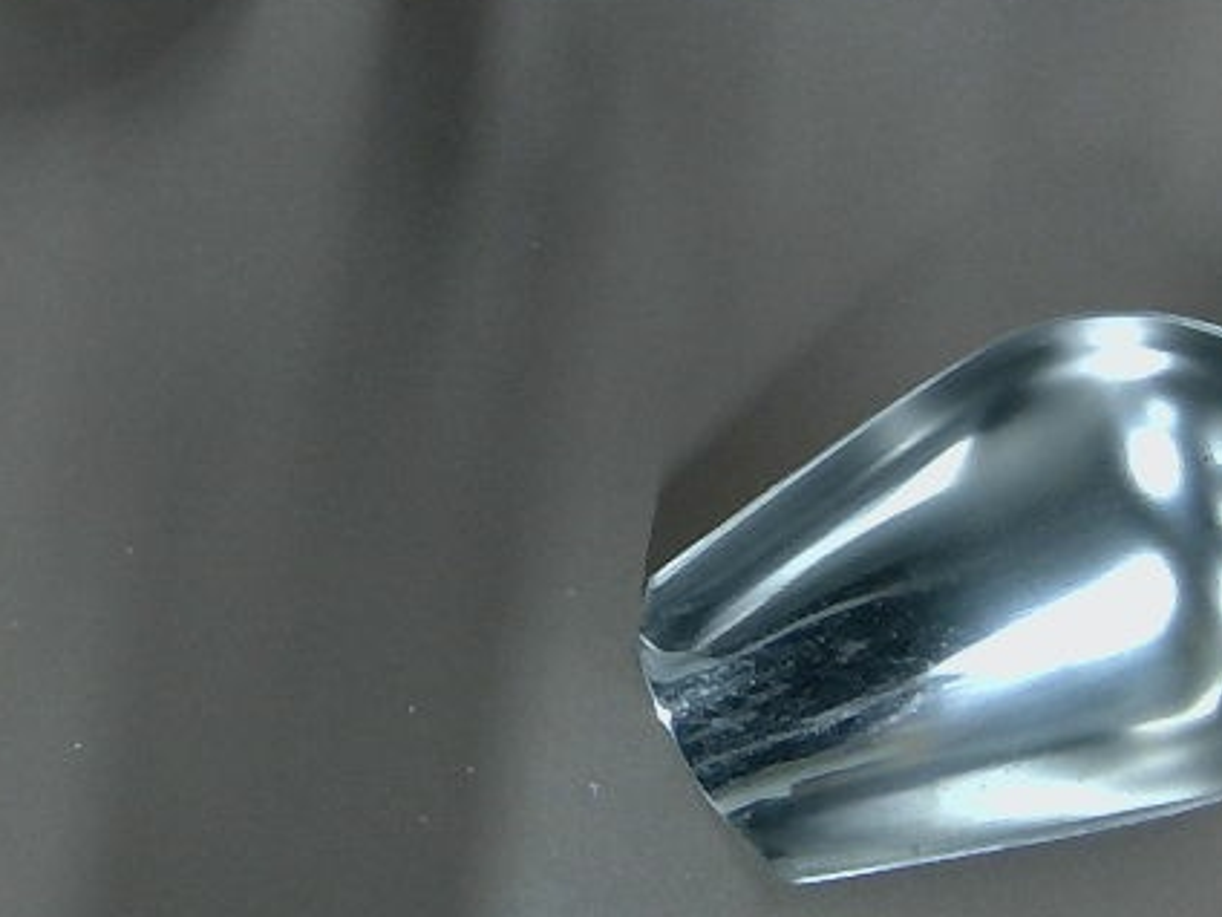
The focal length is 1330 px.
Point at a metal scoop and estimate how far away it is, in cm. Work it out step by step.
Position in the image: (1082, 592)
Opposite edges: (1058, 321), (1150, 817)
Size in pixels = √((1150 - 1058)² + (817 - 321)²) = 504 px
True size ≈ 9.8 cm
Distance from the camera = focal length · true size / size in pixels = 1330 · 9.8 / 504 = 25.9 cm
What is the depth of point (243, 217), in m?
0.297
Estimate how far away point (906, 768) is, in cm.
27.4
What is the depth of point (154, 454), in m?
0.296
